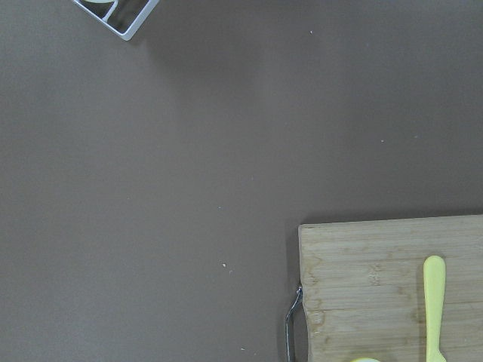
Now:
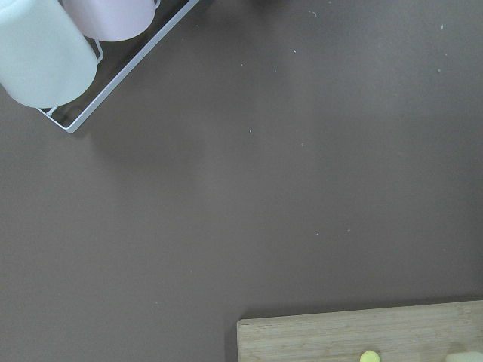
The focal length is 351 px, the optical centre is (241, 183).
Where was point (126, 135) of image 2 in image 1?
[182, 40]
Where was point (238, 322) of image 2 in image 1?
[299, 226]
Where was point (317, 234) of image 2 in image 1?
[382, 140]
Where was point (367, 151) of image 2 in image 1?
[440, 50]
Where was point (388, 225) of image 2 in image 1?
[459, 130]
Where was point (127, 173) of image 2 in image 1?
[185, 80]
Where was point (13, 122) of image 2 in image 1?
[70, 31]
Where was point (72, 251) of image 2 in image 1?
[138, 158]
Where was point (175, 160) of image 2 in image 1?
[232, 65]
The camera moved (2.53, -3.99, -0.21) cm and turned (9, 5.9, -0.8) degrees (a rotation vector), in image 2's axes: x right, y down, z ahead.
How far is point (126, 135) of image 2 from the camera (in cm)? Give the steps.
In image 1: (182, 40)
Lens distortion: small
With the camera's turn undone = (182, 40) rotated by (-9, -5.9, 0.8) degrees = (150, 98)
Parallax in y = 98 - 135 = -37 px
Pixels from centre = 98 - 183 = -85 px
Depth = (focal length * move down - pixels from centre * move ahead) / parallax = (351 * (-3.99) - (-85) * (-0.21)) / (-37) = (-1400.49 - 17.85) / (-37) = -1418.34 / (-37) = 38.3 cm
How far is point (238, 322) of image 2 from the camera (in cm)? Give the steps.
In image 1: (299, 226)
Lens distortion: small
With the camera's turn undone = (299, 226) rotated by (-9, -5.9, 0.8) degrees = (263, 283)
Parallax in y = 283 - 322 = -39 px
Pixels from centre = 283 - 183 = 100 px
Depth = (focal length * move down - pixels from centre * move ahead) / parallax = (351 * (-3.99) - 100 * (-0.21)) / (-39) = (-1400.49 - (-21)) / (-39) = -1379.49 / (-39) = 35.4 cm
